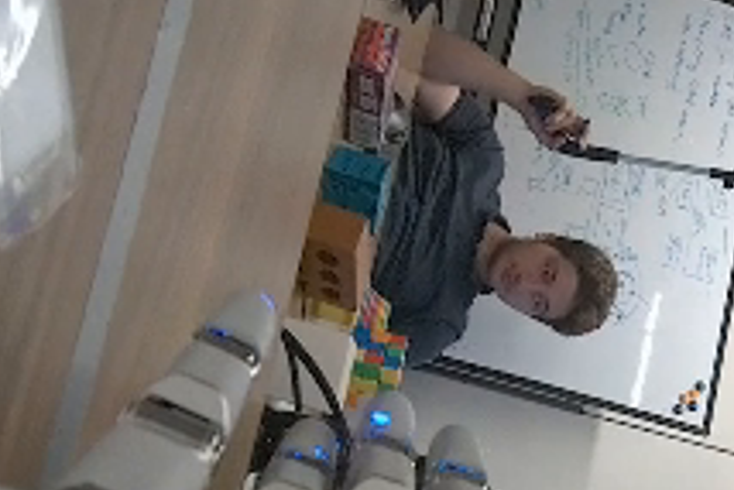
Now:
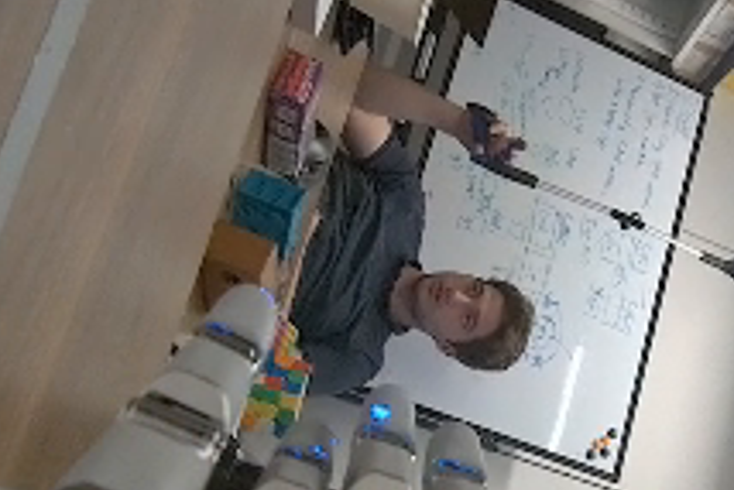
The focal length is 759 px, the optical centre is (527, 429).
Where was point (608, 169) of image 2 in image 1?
[680, 113]
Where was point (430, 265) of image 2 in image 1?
[512, 223]
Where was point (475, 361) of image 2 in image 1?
[555, 324]
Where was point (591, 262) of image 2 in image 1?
[668, 211]
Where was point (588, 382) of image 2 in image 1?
[669, 336]
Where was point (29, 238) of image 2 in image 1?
[160, 224]
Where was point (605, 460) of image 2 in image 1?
[694, 414]
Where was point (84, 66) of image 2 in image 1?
[199, 42]
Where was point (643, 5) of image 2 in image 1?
out of view
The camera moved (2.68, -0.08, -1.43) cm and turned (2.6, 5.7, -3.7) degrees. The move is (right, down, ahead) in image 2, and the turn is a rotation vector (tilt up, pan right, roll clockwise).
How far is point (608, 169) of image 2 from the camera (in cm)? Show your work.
In image 1: (680, 113)
Lens distortion: small, but non-square pixels can throw off triangulation
Estimated depth ~ 228.4 cm
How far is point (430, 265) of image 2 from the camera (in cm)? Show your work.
In image 1: (512, 223)
Lens distortion: small, but non-square pixels can throw off triangulation
Estimated depth ~ 211.9 cm
